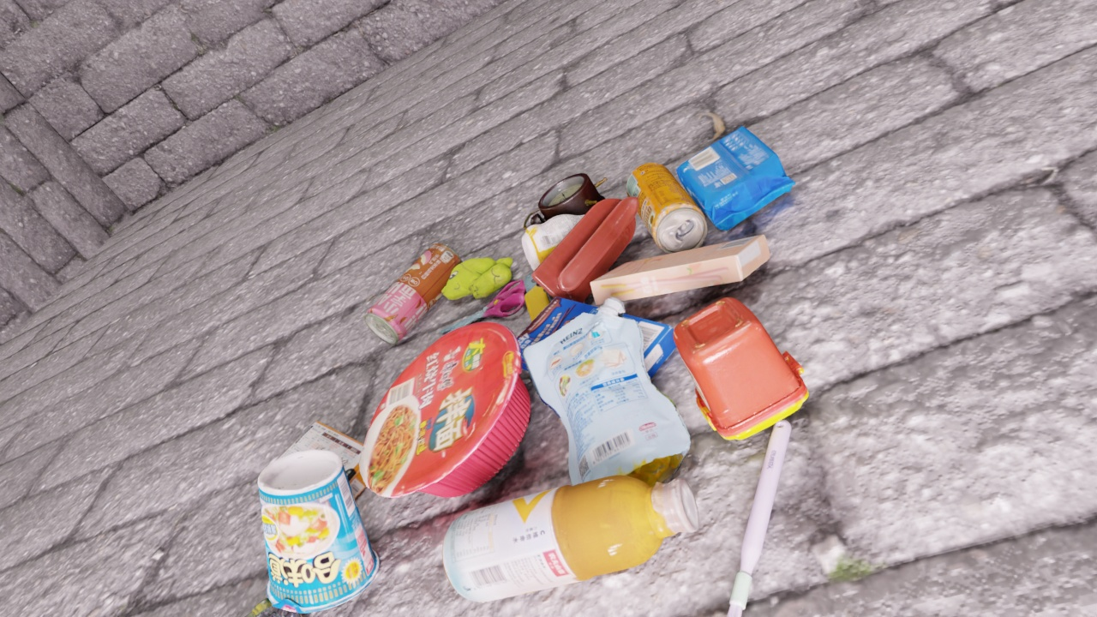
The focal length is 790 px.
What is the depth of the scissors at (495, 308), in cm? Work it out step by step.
Edges: (442, 334), (521, 279)
True span parallel to the image plane ≈ 11.9 cm
Span in the image = √((521 - 442)² + (334 - 279)²) = 96 px
Depth = focal length · true span / span in the image = 790 · 11.9 / 96 = 97.9 cm
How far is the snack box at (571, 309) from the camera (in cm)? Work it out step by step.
Edges: (530, 323), (674, 348)
True span parallel to the image plane ≈ 14.2 cm
Span in the image = √((674 - 530)² + (348 - 323)²) = 146 px
Depth = focal length · true span / span in the image = 790 · 14.2 / 146 = 76.8 cm
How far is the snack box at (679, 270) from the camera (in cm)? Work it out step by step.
Edges: (591, 290), (770, 254)
True span parallel to the image plane ≈ 17.8 cm
Span in the image = √((770 - 591)² + (290 - 254)²) = 183 px
Depth = focal length · true span / span in the image = 790 · 17.8 / 183 = 76.8 cm
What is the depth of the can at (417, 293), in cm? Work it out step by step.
Edges: (454, 252), (374, 334)
True span parallel to the image plane ≈ 15.2 cm
Span in the image = √((454 - 374)² + (334 - 252)²) = 115 px
Depth = focal length · true span / span in the image = 790 · 15.2 / 115 = 104.4 cm
